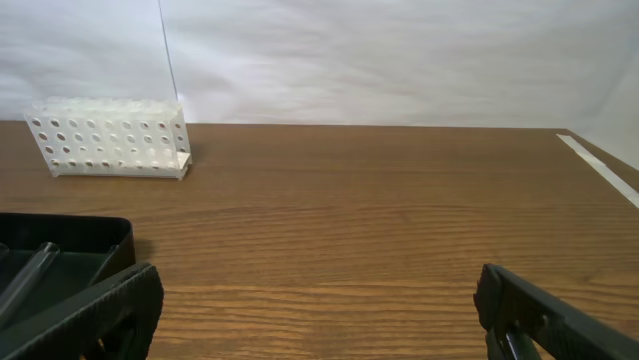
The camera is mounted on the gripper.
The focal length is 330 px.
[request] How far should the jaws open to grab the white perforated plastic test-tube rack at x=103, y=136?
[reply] 10.2 centimetres
